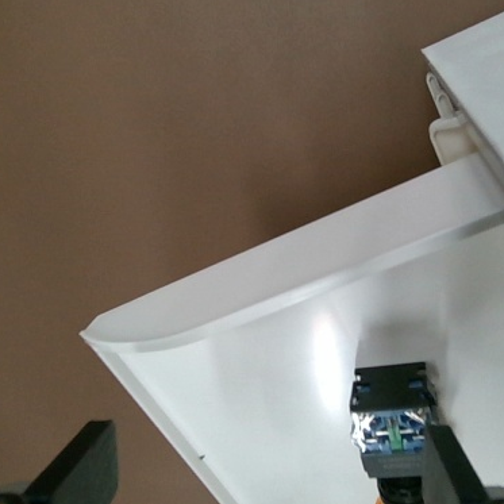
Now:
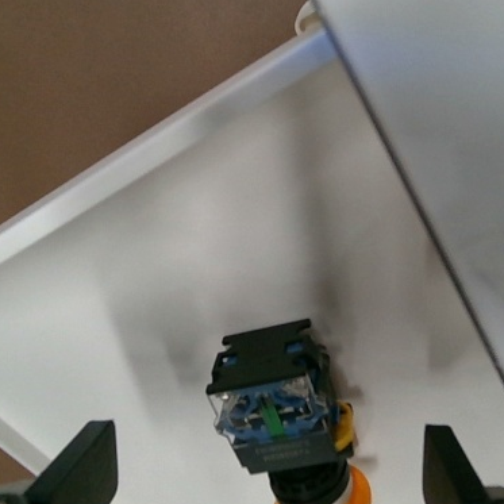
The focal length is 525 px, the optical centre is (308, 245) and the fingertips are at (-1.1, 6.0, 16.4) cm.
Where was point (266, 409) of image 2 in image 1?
[392, 429]
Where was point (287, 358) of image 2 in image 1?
[410, 392]
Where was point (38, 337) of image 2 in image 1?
[215, 356]
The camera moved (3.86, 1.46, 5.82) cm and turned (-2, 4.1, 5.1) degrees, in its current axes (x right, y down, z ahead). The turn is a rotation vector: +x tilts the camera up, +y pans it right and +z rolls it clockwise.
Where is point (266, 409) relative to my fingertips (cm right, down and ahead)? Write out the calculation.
Same point in image 1: (392, 429)
Lens distortion: small
Corrected for the turn = (392, 429) rotated by (2, -4.1, -5.1) degrees = (368, 401)
Shift in x = 368 - 266 = 102 px
Pixels from centre = 368 - 308 = 60 px
Depth = (focal length · move right - pixels from centre · move ahead) / shift = (525 · 3.86 - 60 · 5.82) / 102 = (2026.5 - 349.2) / 102 = 1677.3 / 102 = 16.4 cm
Right of the camera = (x - centre x) · depth / focal length = (266 - 308) · 16.4 / 525 = -1.3 cm
Down from the camera = (y - centre y) · depth / focal length = (409 - 245) · 16.4 / 525 = 5.1 cm
From the fingertips = (right, down, depth) - fingertips = (-1.3, 5.1, 16.4) - (-1.1, 6.0, 16.4) = (-0.2, -0.9, 0.0) cm
Between the fingers? yes
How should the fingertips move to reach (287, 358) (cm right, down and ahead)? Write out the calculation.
Same point in image 1: (410, 392)
Lens distortion: small
Corrected for the turn = (410, 392) rotated by (2, -4.1, -5.1) degrees = (382, 363)
Shift in x = 382 - 287 = 95 px
Pixels from centre = 382 - 308 = 74 px
Depth = (focal length · move right - pixels from centre · move ahead) / shift = (525 · 3.86 - 74 · 5.82) / 95 = (2026.5 - 430.68) / 95 = 1595.82 / 95 = 16.8 cm
Right of the camera = (x - centre x) · depth / focal length = (287 - 308) · 16.8 / 525 = -0.7 cm
Down from the camera = (y - centre y) · depth / focal length = (358 - 245) · 16.8 / 525 = 3.6 cm
From the fingertips = (right, down, depth) - fingertips = (-0.7, 3.6, 16.8) - (-1.1, 6.0, 16.4) = (0.4, -2.4, 0.4) cm
Between the fingers? no
